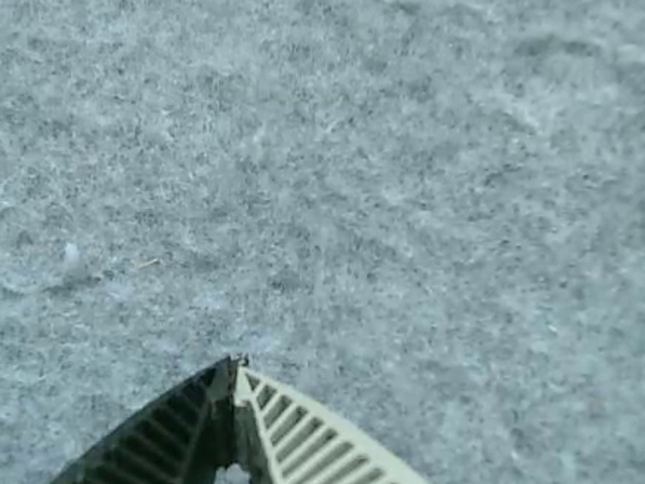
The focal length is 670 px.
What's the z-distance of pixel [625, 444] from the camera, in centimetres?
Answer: Roughly 12.9 cm from the viewpoint.
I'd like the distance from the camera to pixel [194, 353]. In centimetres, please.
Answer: About 13.5 cm from the camera.
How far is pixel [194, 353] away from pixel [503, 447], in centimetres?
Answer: Just about 6.3 cm.
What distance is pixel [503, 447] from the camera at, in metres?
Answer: Roughly 0.130 m.
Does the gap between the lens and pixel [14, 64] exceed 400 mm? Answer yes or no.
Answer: no
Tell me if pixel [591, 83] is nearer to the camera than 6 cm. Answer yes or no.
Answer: no
